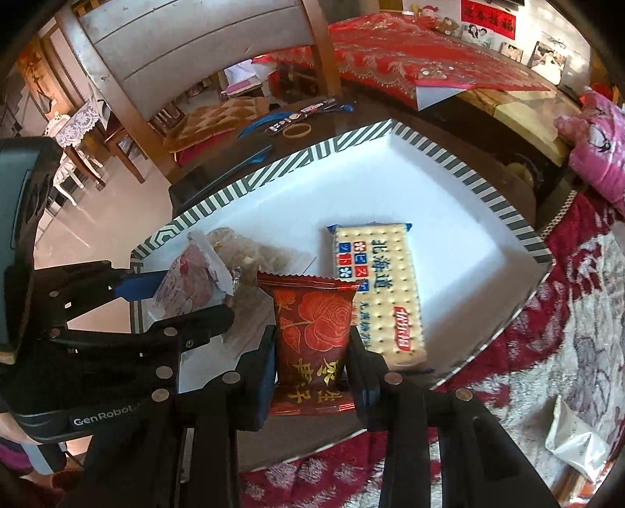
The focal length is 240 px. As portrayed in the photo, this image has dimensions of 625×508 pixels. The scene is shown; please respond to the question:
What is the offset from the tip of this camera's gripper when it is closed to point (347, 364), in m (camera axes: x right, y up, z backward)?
(0.016, -0.004, 0.033)

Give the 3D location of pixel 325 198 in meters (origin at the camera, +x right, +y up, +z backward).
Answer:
(0.016, 0.069, -0.226)

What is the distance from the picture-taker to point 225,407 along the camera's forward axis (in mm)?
61

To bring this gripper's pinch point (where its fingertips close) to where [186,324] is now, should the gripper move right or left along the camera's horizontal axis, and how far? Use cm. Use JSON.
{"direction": "left", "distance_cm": 6.3}

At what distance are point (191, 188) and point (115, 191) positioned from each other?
181.1 cm

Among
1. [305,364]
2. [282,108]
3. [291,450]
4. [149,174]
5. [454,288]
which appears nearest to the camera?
[305,364]

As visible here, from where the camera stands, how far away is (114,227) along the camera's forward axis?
44.22 inches

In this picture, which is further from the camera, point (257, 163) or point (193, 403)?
point (257, 163)

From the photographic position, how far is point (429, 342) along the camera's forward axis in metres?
0.146

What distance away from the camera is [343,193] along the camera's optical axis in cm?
22.5

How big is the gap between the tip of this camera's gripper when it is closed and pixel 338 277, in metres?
0.050

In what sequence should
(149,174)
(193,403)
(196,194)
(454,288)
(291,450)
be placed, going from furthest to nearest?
(149,174) > (196,194) > (454,288) > (291,450) > (193,403)

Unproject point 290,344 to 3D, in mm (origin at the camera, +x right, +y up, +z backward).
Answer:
(-8, -32, -99)

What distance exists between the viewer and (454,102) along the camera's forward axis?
349mm

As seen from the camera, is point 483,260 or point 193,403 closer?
point 193,403

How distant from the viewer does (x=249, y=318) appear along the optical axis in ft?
0.559

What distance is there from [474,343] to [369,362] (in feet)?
0.322

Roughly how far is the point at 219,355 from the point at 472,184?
26.2 cm

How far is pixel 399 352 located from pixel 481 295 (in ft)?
0.287

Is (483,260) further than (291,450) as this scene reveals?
Yes

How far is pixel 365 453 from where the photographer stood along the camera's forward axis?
0.446 ft

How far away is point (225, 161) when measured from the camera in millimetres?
294

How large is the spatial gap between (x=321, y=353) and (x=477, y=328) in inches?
4.88

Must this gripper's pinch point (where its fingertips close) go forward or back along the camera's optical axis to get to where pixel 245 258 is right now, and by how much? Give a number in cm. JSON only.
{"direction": "forward", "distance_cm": 3.7}

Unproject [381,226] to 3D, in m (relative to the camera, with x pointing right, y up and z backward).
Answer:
(0.056, 0.034, -0.177)

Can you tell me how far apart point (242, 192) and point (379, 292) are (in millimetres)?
162

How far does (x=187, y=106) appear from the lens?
5.990ft
